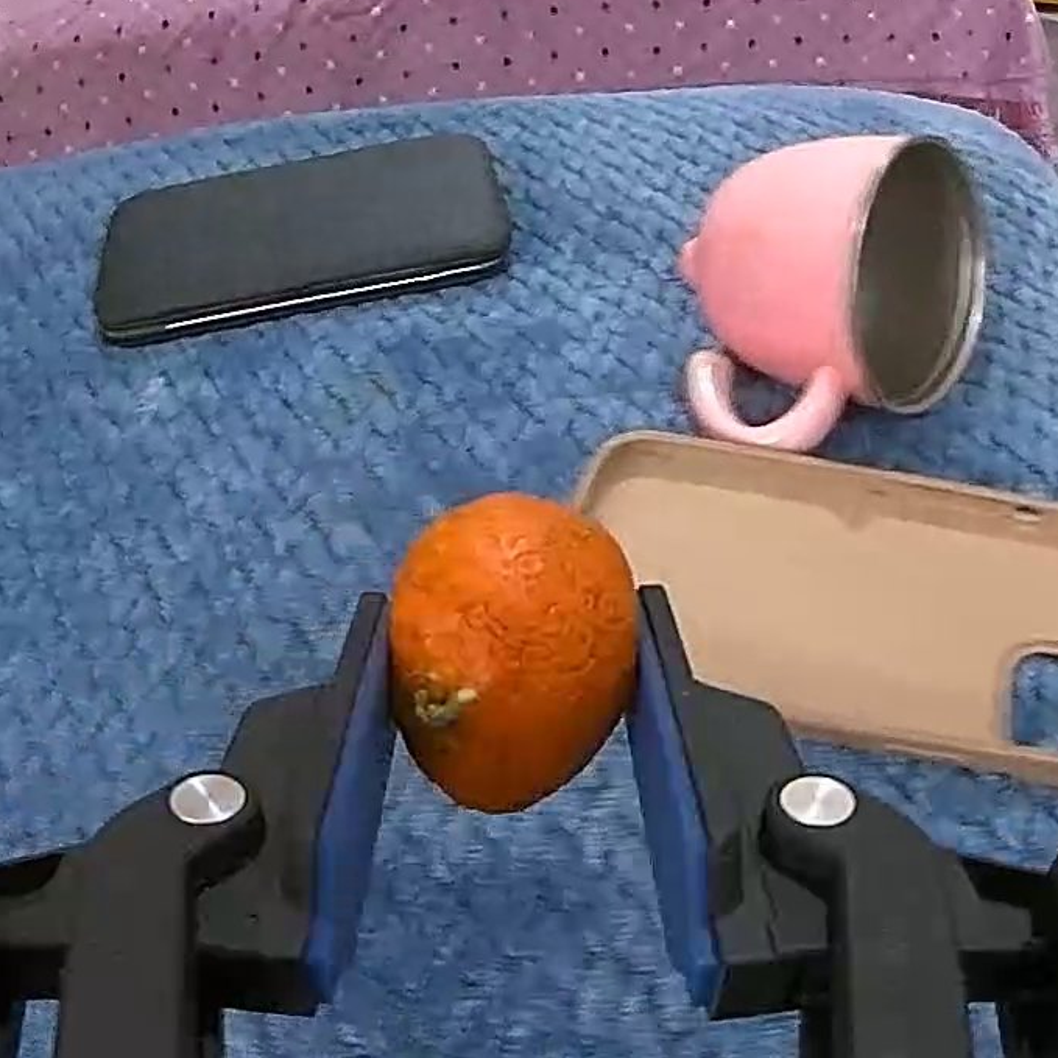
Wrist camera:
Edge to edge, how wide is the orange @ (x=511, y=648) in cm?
about 2.7 cm

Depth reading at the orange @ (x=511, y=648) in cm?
about 9.7 cm

